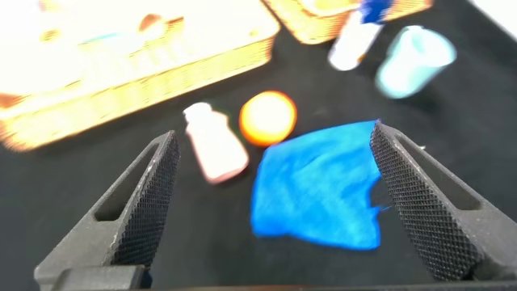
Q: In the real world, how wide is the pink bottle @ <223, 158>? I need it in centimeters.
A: 5.6 centimeters
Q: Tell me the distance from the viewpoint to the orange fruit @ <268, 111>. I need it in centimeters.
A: 35.0 centimeters
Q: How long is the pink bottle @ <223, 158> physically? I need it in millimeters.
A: 116 millimeters
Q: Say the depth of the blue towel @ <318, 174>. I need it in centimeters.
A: 33.6 centimeters
